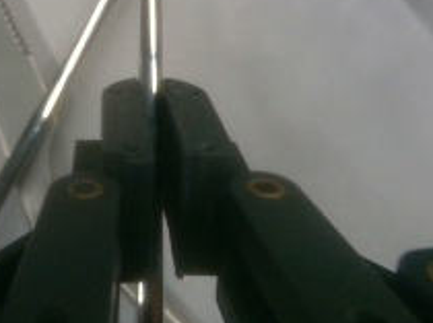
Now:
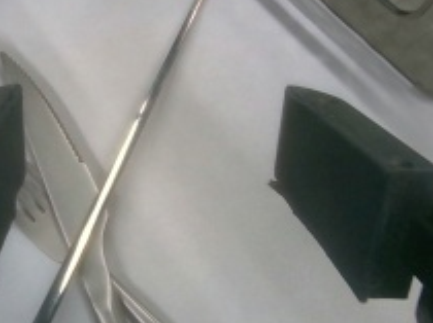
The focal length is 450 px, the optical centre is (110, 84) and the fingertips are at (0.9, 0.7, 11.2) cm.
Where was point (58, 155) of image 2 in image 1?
out of view
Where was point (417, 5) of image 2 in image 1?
out of view
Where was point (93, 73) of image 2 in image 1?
out of view
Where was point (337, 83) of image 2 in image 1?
out of view
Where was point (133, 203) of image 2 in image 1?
[90, 105]
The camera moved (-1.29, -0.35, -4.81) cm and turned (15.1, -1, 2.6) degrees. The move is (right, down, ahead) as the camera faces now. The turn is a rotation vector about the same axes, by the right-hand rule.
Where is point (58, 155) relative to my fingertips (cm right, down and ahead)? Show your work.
Same point in image 1: out of view, so can't triangulate
Depth by eye ~ 20.6 cm
Right of the camera = (x - centre x) * depth / focal length = (58 - 110) * 20.6 / 450 = -2.4 cm
Down from the camera = (y - centre y) * depth / focal length = (155 - 84) * 20.6 / 450 = 3.3 cm
Offset = (right, down, depth) - fingertips = (-2.4, 3.3, 20.6) - (0.9, 0.7, 11.2) = (-3.3, 2.6, 9.4) cm
Between the fingers? no
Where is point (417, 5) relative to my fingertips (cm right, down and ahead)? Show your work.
Same point in image 1: out of view, so can't triangulate
Depth by eye ~ 18.1 cm
Right of the camera ~ 12.5 cm
Down from the camera ~ -3.2 cm
Offset = (right, down, depth) - fingertips = (12.5, -3.2, 18.1) - (0.9, 0.7, 11.2) = (11.6, -3.9, 6.9) cm
Between the fingers? no
